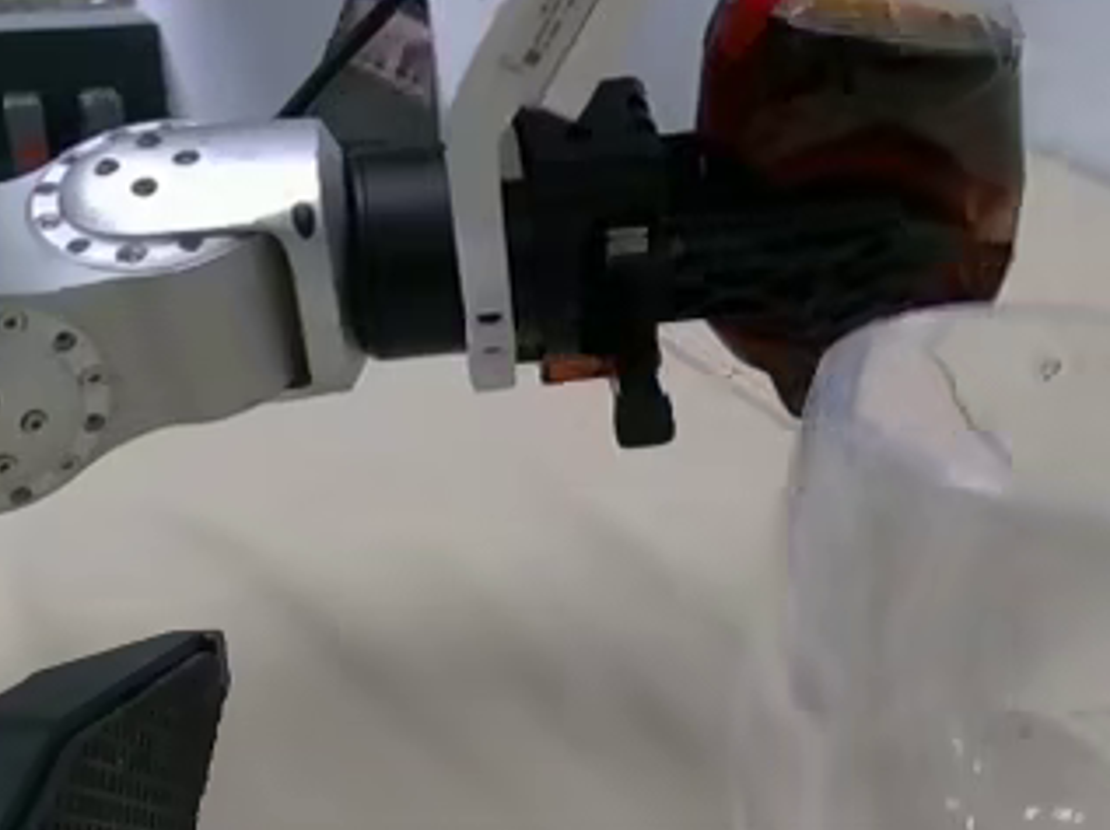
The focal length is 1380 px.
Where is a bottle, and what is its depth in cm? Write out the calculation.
Pixel: (863, 43)
Edges: (712, 19), (1013, 19)
Size in the image = 1013 − 712 = 301 px
Real size ≈ 5.8 cm
Distance from the camera = focal length × real size / size in the image = 1380 × 5.8 / 301 = 26.6 cm
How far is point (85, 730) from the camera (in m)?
0.08
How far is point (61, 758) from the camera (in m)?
0.07
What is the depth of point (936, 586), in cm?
14.0
